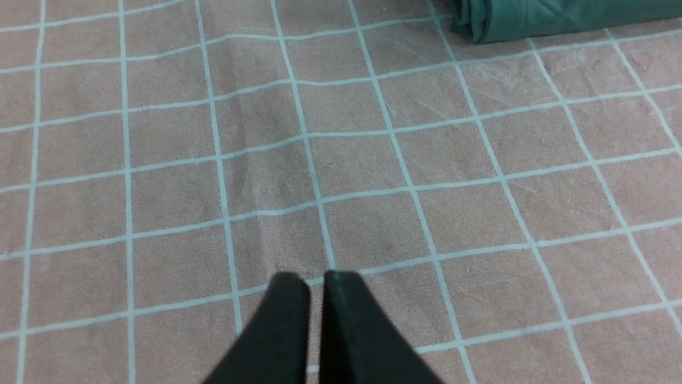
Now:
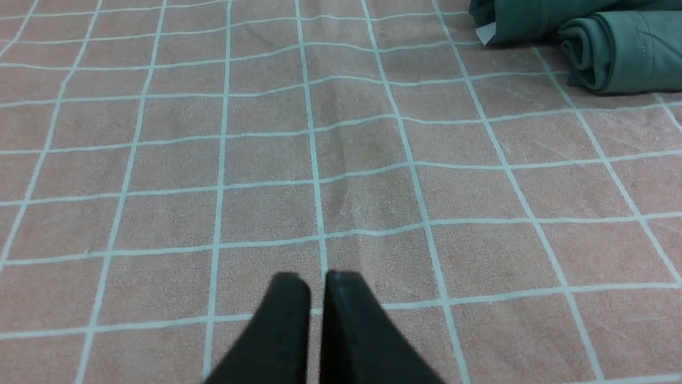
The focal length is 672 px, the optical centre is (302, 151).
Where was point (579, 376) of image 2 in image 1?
[441, 338]
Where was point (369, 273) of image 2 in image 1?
[270, 255]
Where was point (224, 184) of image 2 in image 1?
[131, 167]
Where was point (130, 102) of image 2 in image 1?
[26, 74]
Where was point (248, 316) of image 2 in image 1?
[164, 306]
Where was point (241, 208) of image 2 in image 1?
[149, 193]
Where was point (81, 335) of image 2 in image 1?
[15, 339]
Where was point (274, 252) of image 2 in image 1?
[184, 238]
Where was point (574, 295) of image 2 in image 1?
[441, 263]
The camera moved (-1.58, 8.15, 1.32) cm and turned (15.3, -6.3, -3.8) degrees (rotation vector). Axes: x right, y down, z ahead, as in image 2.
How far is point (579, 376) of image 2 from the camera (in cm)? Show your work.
In image 1: (441, 338)
Lens distortion: small
With the camera's turn undone = (441, 338) rotated by (-15.3, 6.3, 3.8) degrees = (522, 576)
Parallax in y = 576 - 376 = 200 px
Pixels from centre = 576 - 151 = 425 px
Depth = (focal length × move down - pixels from centre × move ahead) / parallax = (672 × 8.15 - 425 × 1.32) / 200 = (5476.8 - 561) / 200 = 4915.8 / 200 = 24.6 cm
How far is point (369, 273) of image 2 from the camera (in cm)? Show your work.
In image 1: (270, 255)
Lens distortion: small
With the camera's turn undone = (270, 255) rotated by (-15.3, 6.3, 3.8) degrees = (331, 452)
Parallax in y = 452 - 273 = 179 px
Pixels from centre = 452 - 151 = 301 px
Depth = (focal length × move down - pixels from centre × move ahead) / parallax = (672 × 8.15 - 301 × 1.32) / 179 = (5476.8 - 397.32) / 179 = 5079.48 / 179 = 28.4 cm
